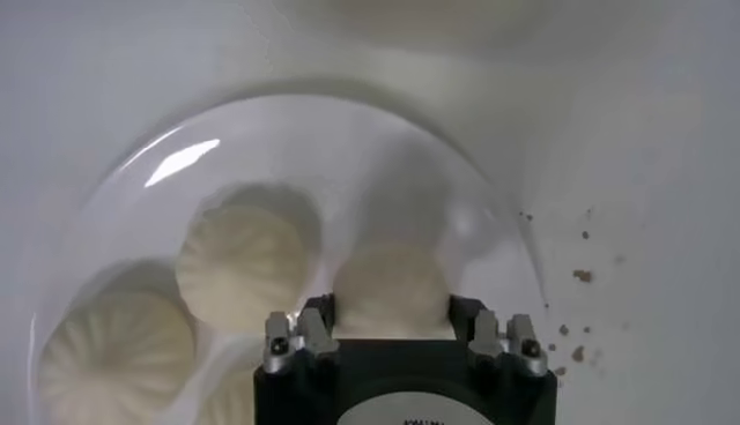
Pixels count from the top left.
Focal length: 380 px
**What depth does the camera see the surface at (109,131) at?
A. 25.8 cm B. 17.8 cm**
A

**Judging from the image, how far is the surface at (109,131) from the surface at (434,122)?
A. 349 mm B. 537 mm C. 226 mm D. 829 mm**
C

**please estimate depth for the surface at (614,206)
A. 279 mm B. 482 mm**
A

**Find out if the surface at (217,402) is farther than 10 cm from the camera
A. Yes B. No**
A

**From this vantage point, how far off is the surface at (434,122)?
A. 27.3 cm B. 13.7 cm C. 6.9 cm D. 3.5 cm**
A

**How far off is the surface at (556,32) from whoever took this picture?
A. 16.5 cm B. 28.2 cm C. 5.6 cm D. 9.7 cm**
B

